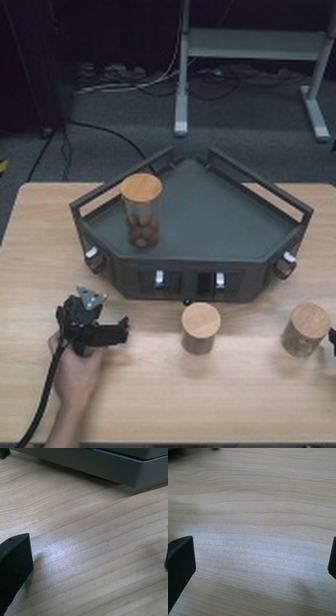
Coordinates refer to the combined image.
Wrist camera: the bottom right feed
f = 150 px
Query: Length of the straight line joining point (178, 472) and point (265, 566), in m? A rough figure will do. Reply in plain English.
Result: The real-world distance between point (178, 472) and point (265, 566) is approximately 0.15 m.
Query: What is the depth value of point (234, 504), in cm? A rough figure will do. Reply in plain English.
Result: Point (234, 504) lies at roughly 16 cm from the camera.
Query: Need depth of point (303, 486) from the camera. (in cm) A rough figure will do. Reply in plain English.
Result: Along the camera's viewing axis, point (303, 486) is 17 cm out.
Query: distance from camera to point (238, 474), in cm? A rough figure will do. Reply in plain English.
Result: Point (238, 474) is at a depth of 18 cm.
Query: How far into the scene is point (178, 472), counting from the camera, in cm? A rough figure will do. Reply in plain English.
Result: The camera is separated from point (178, 472) by 18 cm.
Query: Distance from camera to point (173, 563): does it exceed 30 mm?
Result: yes
